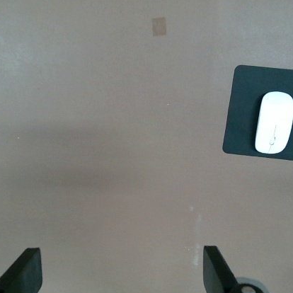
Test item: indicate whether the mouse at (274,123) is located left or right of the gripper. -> Right
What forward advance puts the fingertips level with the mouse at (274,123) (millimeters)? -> Roughly 323 mm
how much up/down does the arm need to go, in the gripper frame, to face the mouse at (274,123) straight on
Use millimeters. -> Up: 78 mm
